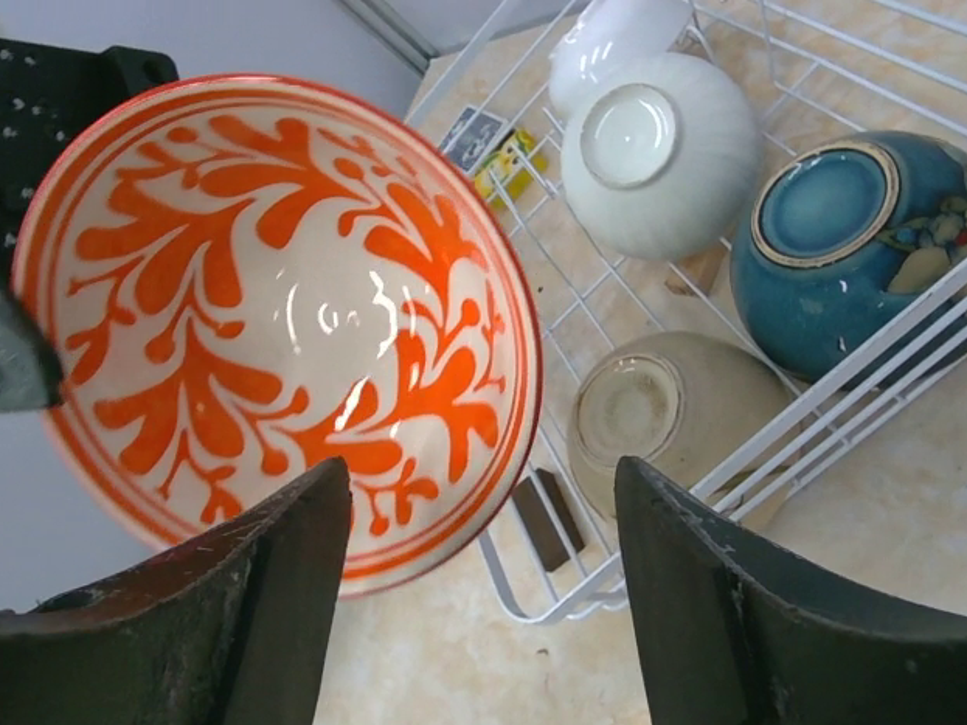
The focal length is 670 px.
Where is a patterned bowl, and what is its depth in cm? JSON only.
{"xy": [273, 287], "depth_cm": 17.3}
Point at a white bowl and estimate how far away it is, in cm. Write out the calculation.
Position in the image: (661, 135)
Edges: (596, 239), (727, 78)
Size in the image = sqrt((727 - 596)^2 + (239 - 78)^2) = 208 px
Real size: about 10.9 cm
Depth = focal length * real size / size in the image = 670 * 10.9 / 208 = 35.1 cm
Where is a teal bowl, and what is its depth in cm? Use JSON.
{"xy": [880, 208], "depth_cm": 26.4}
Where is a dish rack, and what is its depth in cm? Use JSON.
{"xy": [821, 73], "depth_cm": 42.2}
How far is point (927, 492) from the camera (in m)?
0.298
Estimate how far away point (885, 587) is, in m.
0.295
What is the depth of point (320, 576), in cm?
12.1
